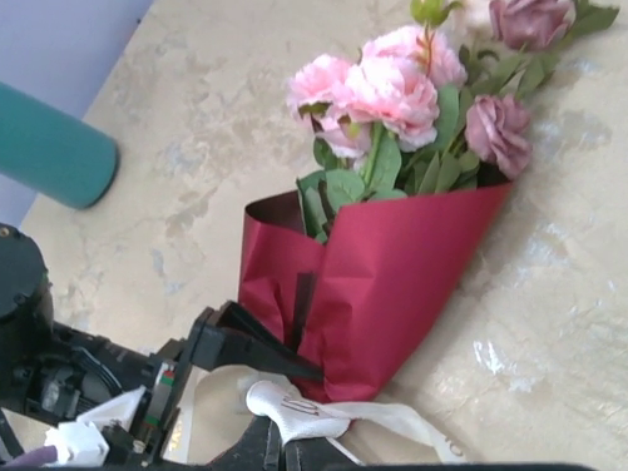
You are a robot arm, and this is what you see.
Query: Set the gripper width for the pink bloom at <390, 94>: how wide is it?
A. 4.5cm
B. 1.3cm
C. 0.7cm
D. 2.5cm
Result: A. 4.5cm
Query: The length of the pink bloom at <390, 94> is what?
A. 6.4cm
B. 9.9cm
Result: A. 6.4cm
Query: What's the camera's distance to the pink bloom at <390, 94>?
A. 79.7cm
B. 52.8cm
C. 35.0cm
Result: C. 35.0cm
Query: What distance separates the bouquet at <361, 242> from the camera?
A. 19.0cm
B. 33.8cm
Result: B. 33.8cm
